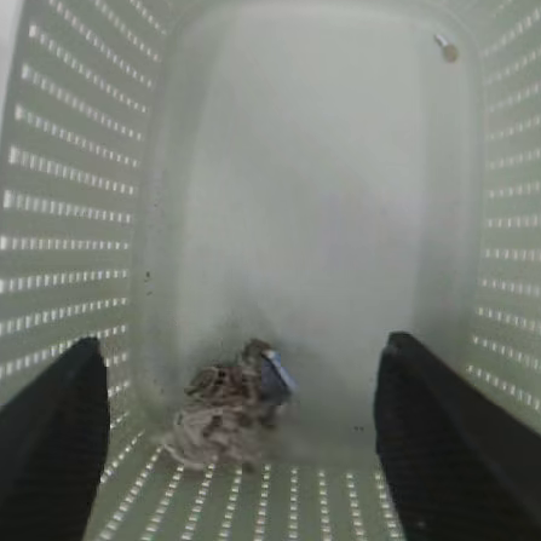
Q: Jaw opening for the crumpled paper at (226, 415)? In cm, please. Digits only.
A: 3.7
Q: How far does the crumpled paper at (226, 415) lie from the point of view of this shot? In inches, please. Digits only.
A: 8.7
